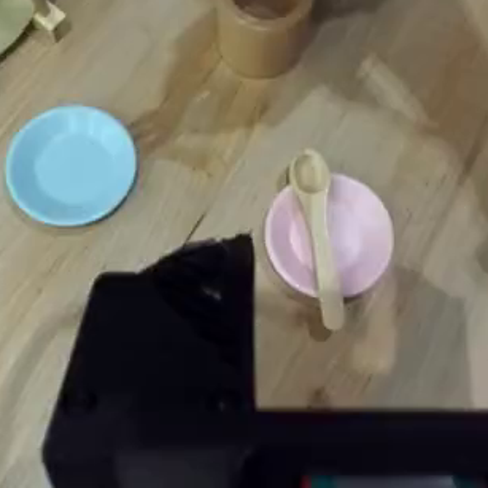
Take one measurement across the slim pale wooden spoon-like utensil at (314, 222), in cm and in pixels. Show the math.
True size ≈ 11.0 cm
Edges: (307, 150), (325, 327)
Apparent size = √((325 − 307)² + (327 − 150)²) = 178 px
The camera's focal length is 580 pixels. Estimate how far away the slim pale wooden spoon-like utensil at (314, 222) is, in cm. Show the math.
Distance = focal length × true size / apparent size = 580 × 11.0 / 178 = 35.8 cm
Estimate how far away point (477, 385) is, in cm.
34.2
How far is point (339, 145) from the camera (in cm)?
38.2
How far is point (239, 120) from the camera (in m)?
0.383
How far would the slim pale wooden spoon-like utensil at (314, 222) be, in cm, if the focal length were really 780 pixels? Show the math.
Distance = focal length × true size / apparent size = 780 × 11.0 / 178 = 48.2 cm
